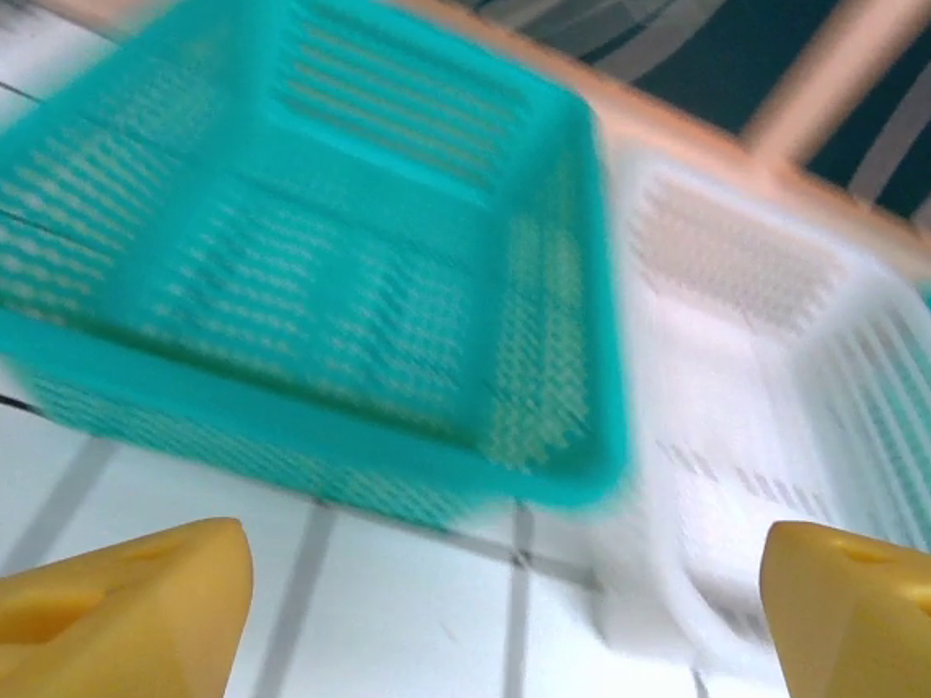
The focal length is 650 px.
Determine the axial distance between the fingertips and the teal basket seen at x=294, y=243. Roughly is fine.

0.31 metres.

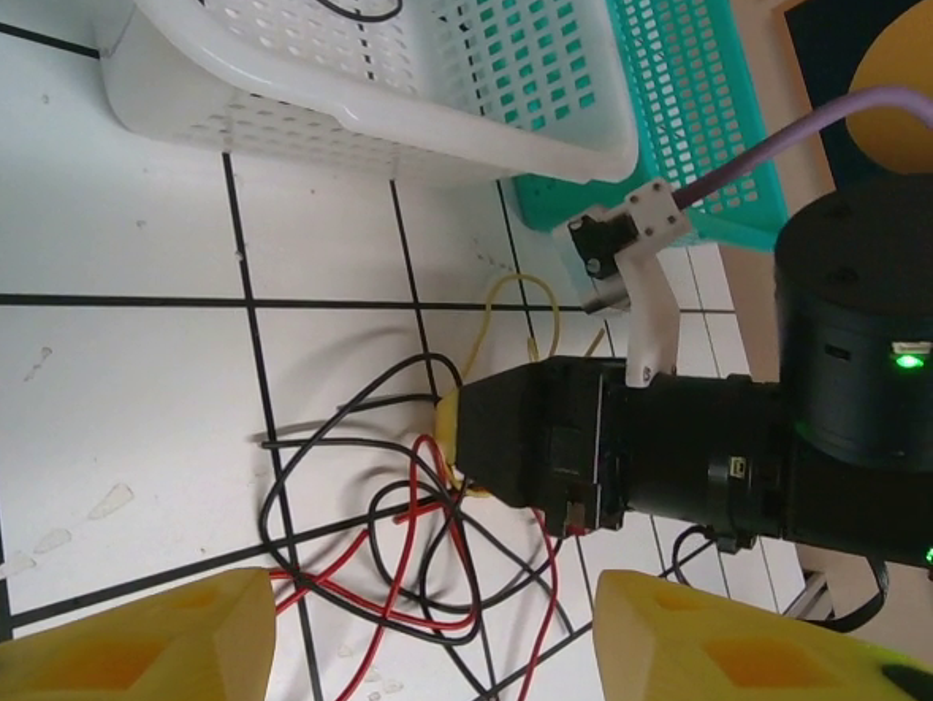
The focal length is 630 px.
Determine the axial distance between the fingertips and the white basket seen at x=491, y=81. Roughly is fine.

0.32 metres.

